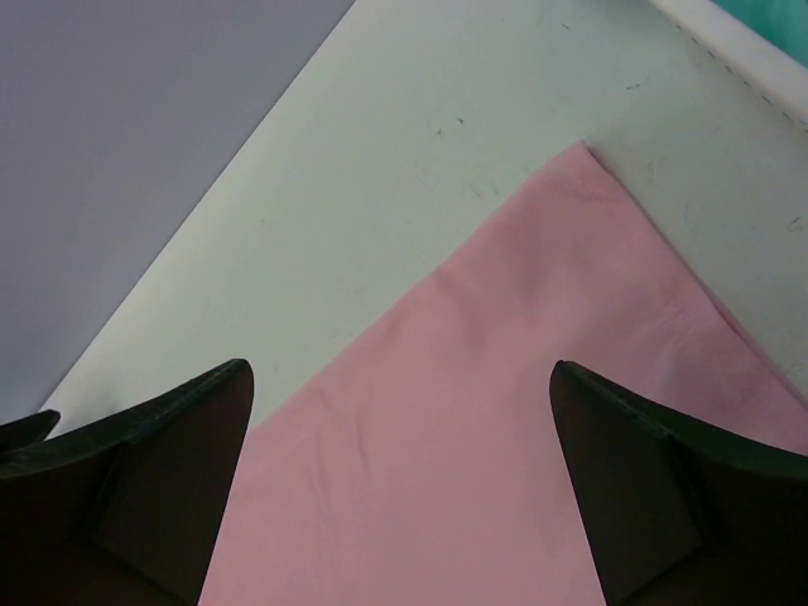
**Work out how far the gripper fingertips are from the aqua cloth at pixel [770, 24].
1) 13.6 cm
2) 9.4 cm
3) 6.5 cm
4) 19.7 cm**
4

